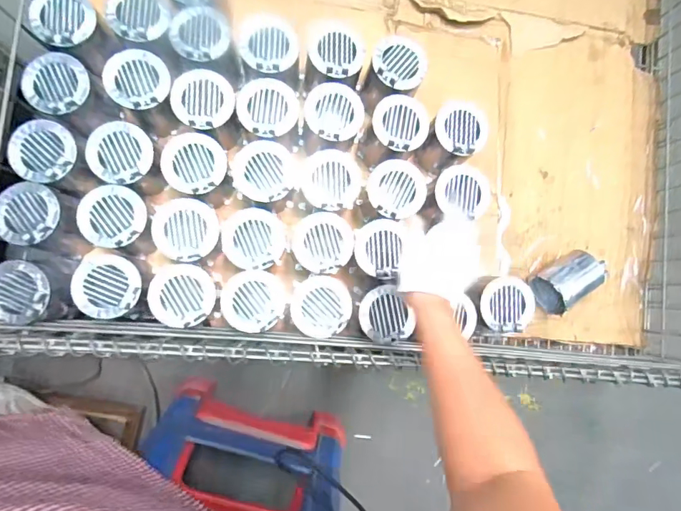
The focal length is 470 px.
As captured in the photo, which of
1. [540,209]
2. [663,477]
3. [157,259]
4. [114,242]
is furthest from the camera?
[663,477]

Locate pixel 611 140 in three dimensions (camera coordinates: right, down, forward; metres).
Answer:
(0.594, -0.251, 0.990)

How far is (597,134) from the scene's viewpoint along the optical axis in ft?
3.236

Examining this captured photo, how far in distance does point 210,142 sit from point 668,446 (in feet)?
4.158

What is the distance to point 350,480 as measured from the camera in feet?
3.284

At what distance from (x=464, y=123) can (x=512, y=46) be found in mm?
388

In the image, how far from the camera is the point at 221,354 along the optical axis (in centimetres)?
56.1

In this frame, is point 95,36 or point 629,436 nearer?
point 95,36

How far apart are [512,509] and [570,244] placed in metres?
0.751

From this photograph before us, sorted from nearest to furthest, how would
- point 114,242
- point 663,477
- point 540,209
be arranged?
1. point 114,242
2. point 540,209
3. point 663,477

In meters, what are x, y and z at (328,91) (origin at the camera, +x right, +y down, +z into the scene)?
(-0.017, -0.240, 0.685)

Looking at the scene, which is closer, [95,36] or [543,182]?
[95,36]

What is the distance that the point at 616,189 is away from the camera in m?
0.981

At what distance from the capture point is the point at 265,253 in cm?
68.4

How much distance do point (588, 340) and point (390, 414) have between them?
45.1 centimetres

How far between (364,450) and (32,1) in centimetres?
96.9

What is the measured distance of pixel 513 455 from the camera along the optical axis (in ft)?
1.179

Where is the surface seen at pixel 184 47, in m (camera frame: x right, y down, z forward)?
(-0.220, -0.293, 0.670)

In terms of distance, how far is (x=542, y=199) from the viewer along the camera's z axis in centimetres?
96.6

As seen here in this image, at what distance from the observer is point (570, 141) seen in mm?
980

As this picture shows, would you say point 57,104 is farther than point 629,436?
No

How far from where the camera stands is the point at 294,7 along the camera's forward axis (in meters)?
0.810

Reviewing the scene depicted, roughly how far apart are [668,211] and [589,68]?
348 mm
